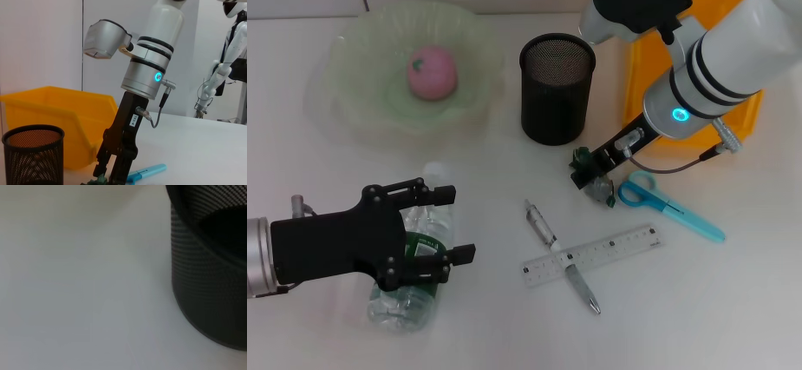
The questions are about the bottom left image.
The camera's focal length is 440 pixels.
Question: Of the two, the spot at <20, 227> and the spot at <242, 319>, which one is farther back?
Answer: The spot at <20, 227> is farther.

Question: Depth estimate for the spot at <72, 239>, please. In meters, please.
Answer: The spot at <72, 239> sits about 0.254 meters away.

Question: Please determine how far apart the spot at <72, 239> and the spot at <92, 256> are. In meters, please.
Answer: approx 0.016 meters

